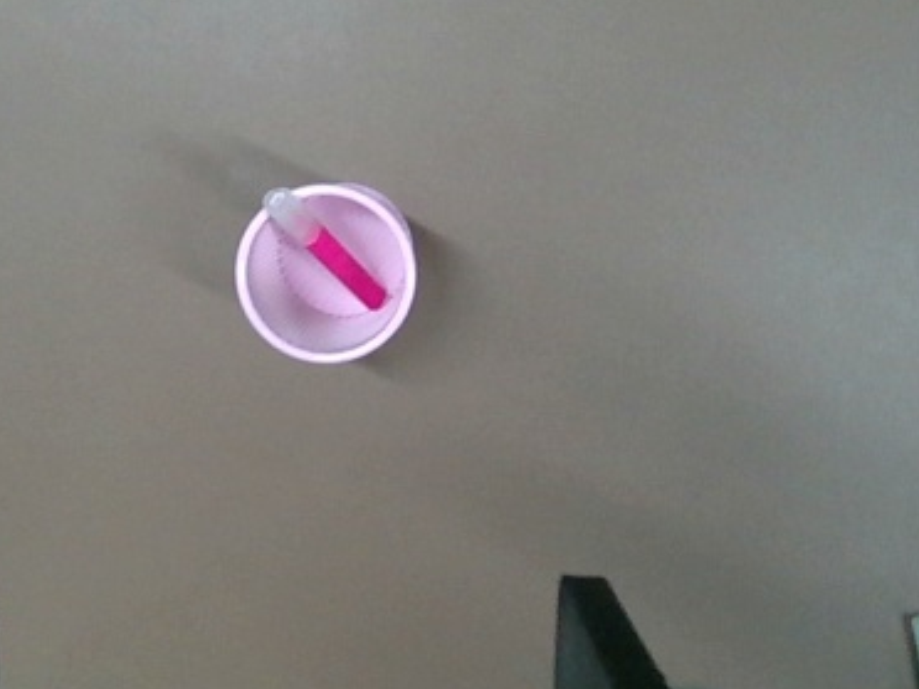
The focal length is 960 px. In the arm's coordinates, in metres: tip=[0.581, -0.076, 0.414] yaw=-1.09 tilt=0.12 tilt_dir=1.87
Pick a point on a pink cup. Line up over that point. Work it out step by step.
Pink cup: at (277, 322)
Spot straight below the gripper: (403, 326)
Offset right in the picture ≈ -0.062 m
Offset up in the picture ≈ 0.012 m
Picture right, in the arm's axes = (cos(yaw), sin(yaw)) = (cos(-1.09), sin(-1.09)) = (0.462, -0.887)
Picture up, in the arm's axes = (-sin(yaw), cos(yaw)) = (0.887, 0.462)
Move = offset right × picture right + offset up × picture up = -0.062 × (0.462, -0.887) + 0.012 × (0.887, 0.462) = (-0.018, 0.061) m
Target = tip + move = (0.581, -0.076) + (-0.018, 0.061) = (0.563, -0.015) m
Distance to move = √((-0.018)² + 0.061²) = 0.064 m
Lined up before moving (within 0.02 m)? 0.064 ≥ 0.02, so no
